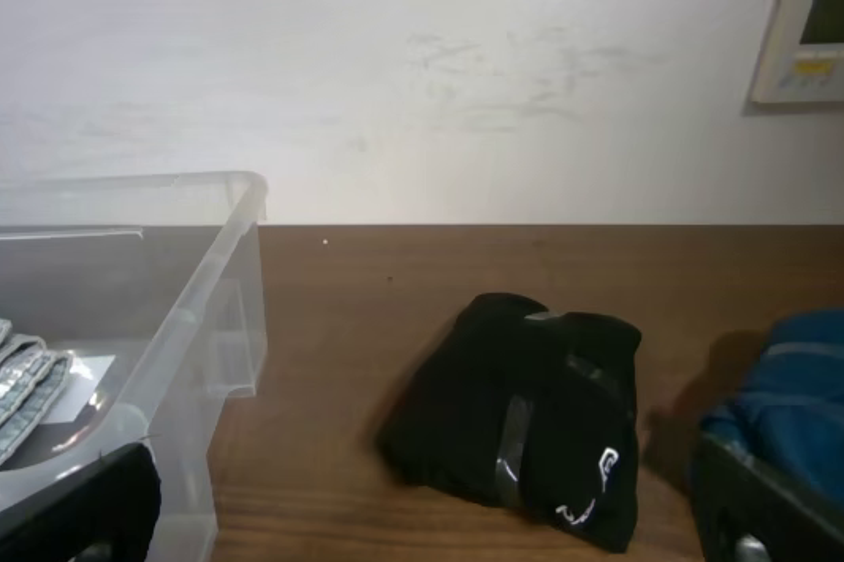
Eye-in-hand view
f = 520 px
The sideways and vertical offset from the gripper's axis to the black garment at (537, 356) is 81 mm right and 99 mm down.
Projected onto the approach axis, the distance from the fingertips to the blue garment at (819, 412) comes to 145 mm.
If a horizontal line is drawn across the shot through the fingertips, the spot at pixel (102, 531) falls below it.
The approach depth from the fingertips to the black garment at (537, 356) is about 194 mm.
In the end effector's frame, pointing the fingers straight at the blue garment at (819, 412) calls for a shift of 219 mm right and 102 mm down.
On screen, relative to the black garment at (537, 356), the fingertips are lower.
